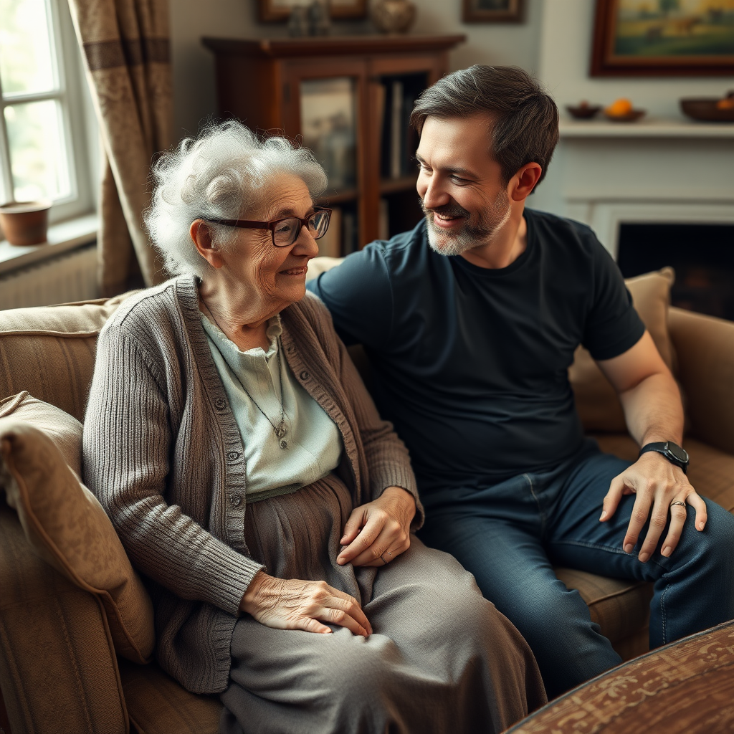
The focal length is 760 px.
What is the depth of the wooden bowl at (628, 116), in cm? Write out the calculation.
Edges: (608, 120), (646, 113)
Actual size ≈ 16.2 cm
Size in pixels = √((646 − 608)² + (120 − 113)²) = 39 px
Depth = focal length × actual size / size in pixels = 760 × 16.2 / 39 = 315.7 cm
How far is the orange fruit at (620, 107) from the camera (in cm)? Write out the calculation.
Edges: (606, 115), (629, 99)
Actual size ≈ 11.6 cm
Size in pixels = √((629 − 606)² + (115 − 99)²) = 28 px
Depth = focal length × actual size / size in pixels = 760 × 11.6 / 28 = 314.9 cm
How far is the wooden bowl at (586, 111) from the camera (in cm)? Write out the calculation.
Edges: (565, 107), (602, 107)
Actual size ≈ 15.7 cm
Size in pixels = 602 − 565 = 37 px
Depth = focal length × actual size / size in pixels = 760 × 15.7 / 37 = 322.5 cm
